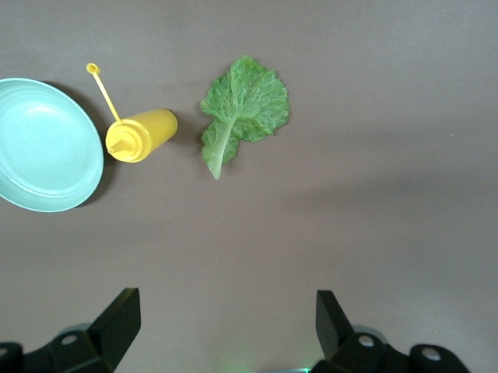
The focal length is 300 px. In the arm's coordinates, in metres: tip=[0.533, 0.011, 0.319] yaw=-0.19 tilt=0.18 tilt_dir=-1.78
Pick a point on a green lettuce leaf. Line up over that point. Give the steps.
Green lettuce leaf: at (246, 101)
Where the gripper would land: (242, 164)
Offset right in the picture ~ 0.008 m
Offset up in the picture ~ 0.097 m
Picture right, in the arm's axes = (cos(yaw), sin(yaw)) = (cos(-0.19), sin(-0.19)) = (0.982, -0.189)
Picture up, in the arm's axes = (-sin(yaw), cos(yaw)) = (0.189, 0.982)
Move = offset right * picture right + offset up * picture up = 0.008 * (0.982, -0.189) + 0.097 * (0.189, 0.982) = (0.026, 0.094) m
Goal = tip + move = (0.533, 0.011) + (0.026, 0.094) = (0.559, 0.105) m
Distance to move = sqrt(0.026**2 + 0.094**2) = 0.098 m
Lined up before moving (within 0.02 m)? 0.098 >= 0.02, so no
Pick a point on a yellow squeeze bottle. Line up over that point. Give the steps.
Yellow squeeze bottle: at (134, 136)
Where the gripper would land: (242, 164)
Offset right in the picture ~ -0.107 m
Offset up in the picture ~ 0.066 m
Picture right, in the arm's axes = (cos(yaw), sin(yaw)) = (cos(-0.19), sin(-0.19)) = (0.982, -0.189)
Picture up, in the arm's axes = (-sin(yaw), cos(yaw)) = (0.189, 0.982)
Move = offset right * picture right + offset up * picture up = -0.107 * (0.982, -0.189) + 0.066 * (0.189, 0.982) = (-0.093, 0.085) m
Goal = tip + move = (0.533, 0.011) + (-0.093, 0.085) = (0.440, 0.096) m
Distance to move = sqrt((-0.093)**2 + 0.085**2) = 0.126 m
Lined up before moving (within 0.02 m)? 0.126 >= 0.02, so no
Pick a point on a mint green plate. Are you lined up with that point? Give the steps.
Mint green plate: at (50, 145)
Where the gripper would land: (242, 164)
Offset right in the picture ~ -0.291 m
Offset up in the picture ~ 0.036 m
Picture right, in the arm's axes = (cos(yaw), sin(yaw)) = (cos(-0.19), sin(-0.19)) = (0.982, -0.189)
Picture up, in the arm's axes = (-sin(yaw), cos(yaw)) = (0.189, 0.982)
Move = offset right * picture right + offset up * picture up = -0.291 * (0.982, -0.189) + 0.036 * (0.189, 0.982) = (-0.279, 0.090) m
Goal = tip + move = (0.533, 0.011) + (-0.279, 0.090) = (0.254, 0.101) m
Distance to move = sqrt((-0.279)**2 + 0.090**2) = 0.293 m
Lined up (within 0.02 m)? 0.293 >= 0.02, so no
